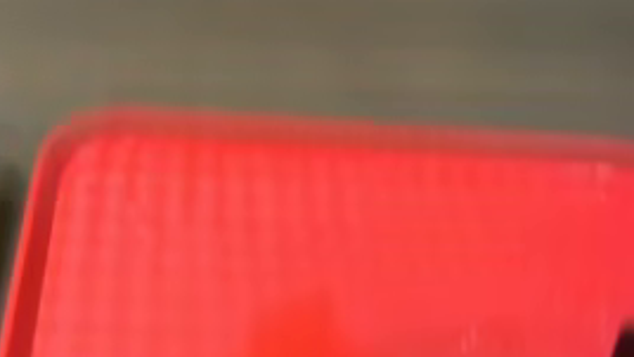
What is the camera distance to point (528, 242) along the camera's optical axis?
46.3 centimetres

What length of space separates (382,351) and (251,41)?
251mm

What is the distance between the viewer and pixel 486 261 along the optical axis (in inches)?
17.59

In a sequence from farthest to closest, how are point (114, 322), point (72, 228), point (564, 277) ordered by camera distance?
point (564, 277) → point (72, 228) → point (114, 322)

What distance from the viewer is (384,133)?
19.03 inches

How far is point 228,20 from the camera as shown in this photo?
0.558 metres

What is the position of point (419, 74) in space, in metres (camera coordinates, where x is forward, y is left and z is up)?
(0.557, -0.072, 0.075)

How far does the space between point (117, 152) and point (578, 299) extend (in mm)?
270

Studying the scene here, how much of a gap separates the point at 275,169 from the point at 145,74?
0.117 m

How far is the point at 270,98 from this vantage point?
0.509 meters

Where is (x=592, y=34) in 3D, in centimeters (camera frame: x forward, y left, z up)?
(63.5, -21.9, 11.7)

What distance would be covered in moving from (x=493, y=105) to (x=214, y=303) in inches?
10.17

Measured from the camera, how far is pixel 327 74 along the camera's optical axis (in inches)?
21.18

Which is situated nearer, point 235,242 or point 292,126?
point 235,242

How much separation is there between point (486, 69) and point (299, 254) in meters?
0.234

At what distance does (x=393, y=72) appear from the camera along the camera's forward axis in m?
0.554

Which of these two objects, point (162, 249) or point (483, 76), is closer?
point (162, 249)

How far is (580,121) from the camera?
1.812 feet

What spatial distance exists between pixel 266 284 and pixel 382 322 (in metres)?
0.062

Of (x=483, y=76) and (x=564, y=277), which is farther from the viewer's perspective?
(x=483, y=76)

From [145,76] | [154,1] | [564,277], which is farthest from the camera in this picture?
[154,1]

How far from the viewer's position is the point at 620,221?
1.609 feet

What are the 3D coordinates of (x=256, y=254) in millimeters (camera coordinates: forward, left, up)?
(418, 34, -40)
